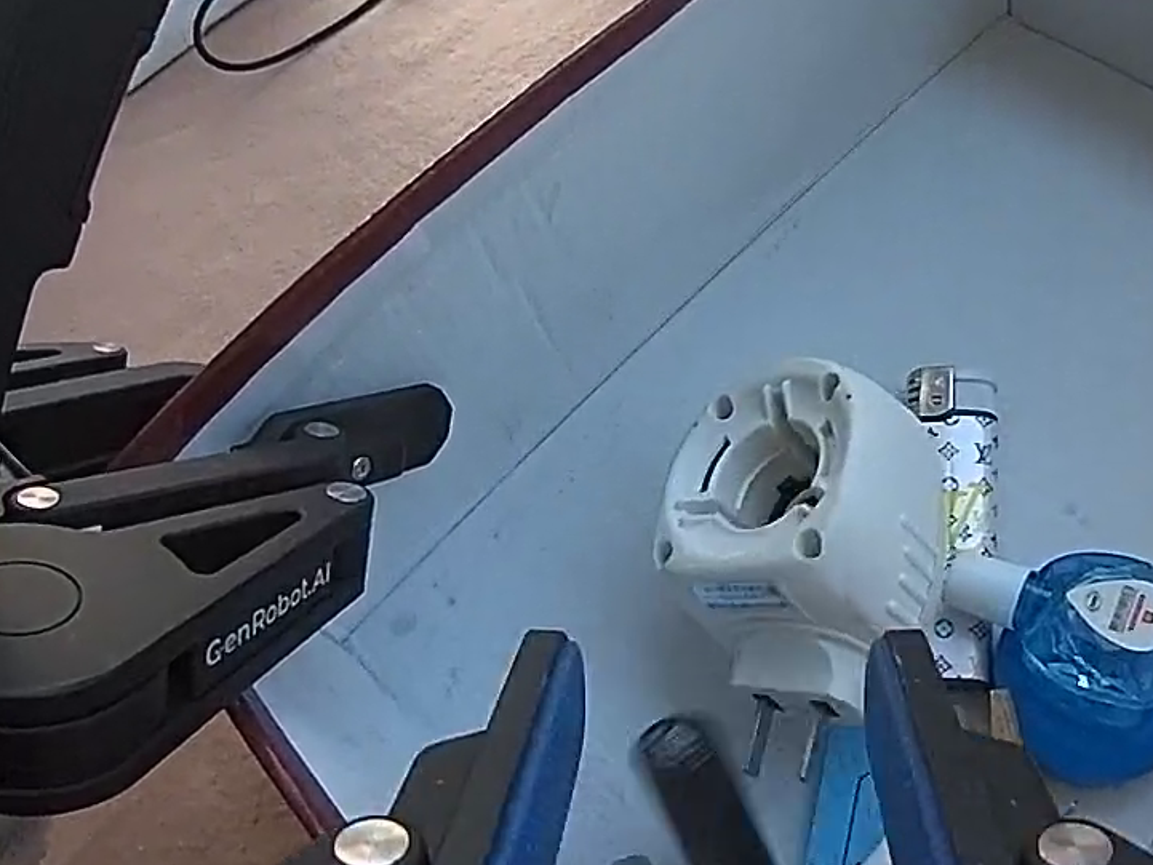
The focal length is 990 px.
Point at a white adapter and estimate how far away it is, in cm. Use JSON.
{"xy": [800, 531], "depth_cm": 18.0}
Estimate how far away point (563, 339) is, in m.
0.247
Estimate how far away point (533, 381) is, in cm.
24.6
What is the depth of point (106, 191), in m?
0.369
